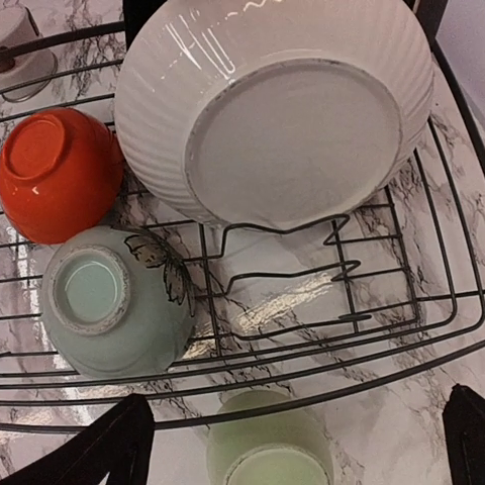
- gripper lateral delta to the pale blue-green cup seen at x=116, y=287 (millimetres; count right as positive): -104
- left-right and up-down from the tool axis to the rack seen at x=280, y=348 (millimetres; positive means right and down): (-13, 105)
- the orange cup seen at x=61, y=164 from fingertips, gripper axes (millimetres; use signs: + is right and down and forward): (-164, -45, 143)
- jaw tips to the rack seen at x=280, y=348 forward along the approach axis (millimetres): 137
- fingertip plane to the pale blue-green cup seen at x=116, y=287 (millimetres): 89
